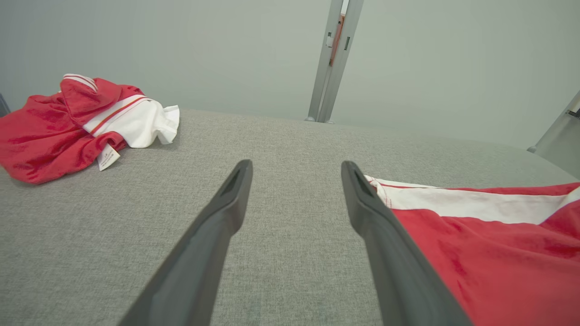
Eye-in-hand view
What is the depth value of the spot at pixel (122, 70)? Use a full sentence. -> In camera coordinates, the spot at pixel (122, 70) has a depth of 62.3 cm.
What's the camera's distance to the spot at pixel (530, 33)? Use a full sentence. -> The camera depth at the spot at pixel (530, 33) is 63.4 cm.
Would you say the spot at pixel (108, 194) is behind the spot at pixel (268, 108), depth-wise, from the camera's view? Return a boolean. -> false
